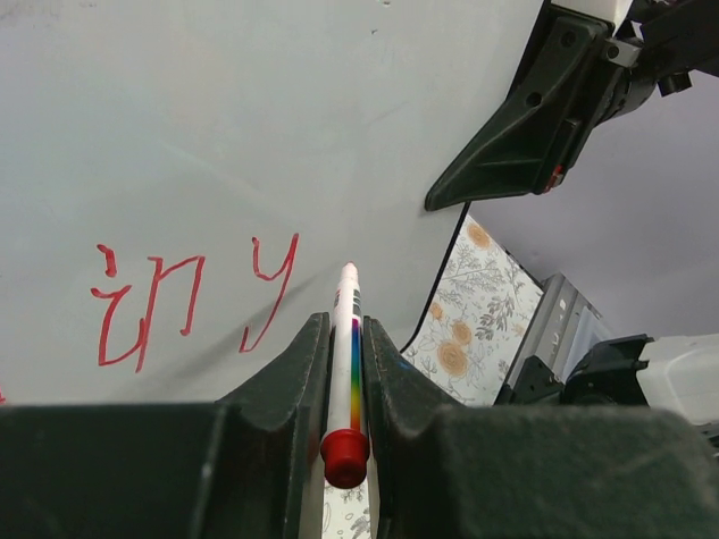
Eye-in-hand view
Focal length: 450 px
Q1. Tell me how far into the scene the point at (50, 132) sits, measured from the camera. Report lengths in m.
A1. 0.116 meters.

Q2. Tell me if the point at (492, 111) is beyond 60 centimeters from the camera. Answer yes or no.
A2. No.

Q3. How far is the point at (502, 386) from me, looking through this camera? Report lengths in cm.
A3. 49.6 centimeters.

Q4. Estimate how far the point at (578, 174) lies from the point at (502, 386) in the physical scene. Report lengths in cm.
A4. 30.1 centimeters.

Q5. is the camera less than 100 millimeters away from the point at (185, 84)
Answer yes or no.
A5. No.

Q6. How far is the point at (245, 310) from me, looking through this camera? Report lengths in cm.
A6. 21.1 centimeters.

